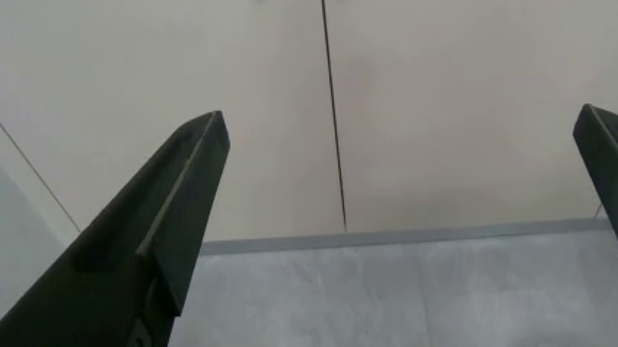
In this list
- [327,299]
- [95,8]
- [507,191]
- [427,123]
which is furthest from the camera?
[327,299]

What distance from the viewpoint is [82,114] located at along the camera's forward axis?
565 mm

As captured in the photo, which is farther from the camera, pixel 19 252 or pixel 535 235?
pixel 535 235

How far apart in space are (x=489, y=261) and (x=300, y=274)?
1.056 ft

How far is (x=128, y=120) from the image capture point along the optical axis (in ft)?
1.878

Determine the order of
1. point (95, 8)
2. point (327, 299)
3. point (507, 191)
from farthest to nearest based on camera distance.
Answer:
point (327, 299) → point (507, 191) → point (95, 8)

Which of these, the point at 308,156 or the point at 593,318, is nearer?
the point at 308,156

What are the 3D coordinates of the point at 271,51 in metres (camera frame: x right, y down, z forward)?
(-0.039, -0.129, 0.501)

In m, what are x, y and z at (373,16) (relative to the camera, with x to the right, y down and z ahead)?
(0.065, -0.159, 0.467)

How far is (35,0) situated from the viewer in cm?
46.5

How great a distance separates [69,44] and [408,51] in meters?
0.347

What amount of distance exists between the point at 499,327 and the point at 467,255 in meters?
0.132

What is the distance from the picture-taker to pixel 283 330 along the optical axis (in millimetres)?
760

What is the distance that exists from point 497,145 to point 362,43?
0.793ft

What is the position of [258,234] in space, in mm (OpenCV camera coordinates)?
(-74, 90, 736)

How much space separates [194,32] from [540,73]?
38.2 cm

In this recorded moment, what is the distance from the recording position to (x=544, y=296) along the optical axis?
2.414 ft

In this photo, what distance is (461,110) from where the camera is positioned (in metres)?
0.555

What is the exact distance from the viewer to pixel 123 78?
1.731ft

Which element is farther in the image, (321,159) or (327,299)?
(327,299)

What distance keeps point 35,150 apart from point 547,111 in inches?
24.65

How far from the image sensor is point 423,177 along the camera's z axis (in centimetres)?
64.4

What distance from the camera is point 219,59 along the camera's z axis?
0.508 m
